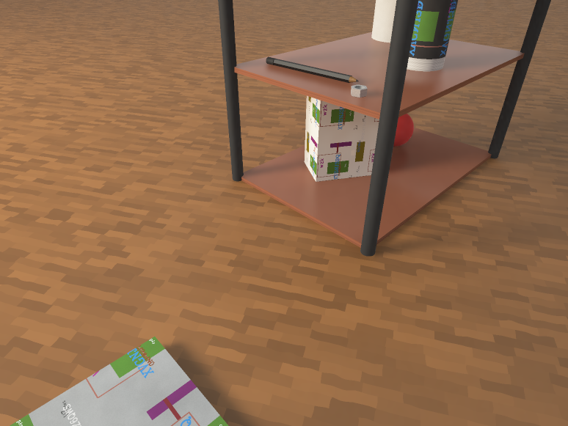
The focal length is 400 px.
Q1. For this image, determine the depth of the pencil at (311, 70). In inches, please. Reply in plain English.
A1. 19.7 inches or so.

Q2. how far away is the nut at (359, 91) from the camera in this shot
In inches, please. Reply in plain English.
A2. That's 17.0 inches.

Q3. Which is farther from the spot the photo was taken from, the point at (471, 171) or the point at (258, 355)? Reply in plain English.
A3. The point at (471, 171) is the more distant one.

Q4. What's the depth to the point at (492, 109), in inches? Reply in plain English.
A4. Close to 34.9 inches.

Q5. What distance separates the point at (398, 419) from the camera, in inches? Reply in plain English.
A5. It's about 12.6 inches away.

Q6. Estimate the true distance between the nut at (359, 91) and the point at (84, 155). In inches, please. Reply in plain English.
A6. Somewhere around 19.8 inches.

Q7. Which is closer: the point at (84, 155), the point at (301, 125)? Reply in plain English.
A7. The point at (84, 155) is nearer.

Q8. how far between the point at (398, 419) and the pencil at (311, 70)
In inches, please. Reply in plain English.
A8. Looks like 15.3 inches.

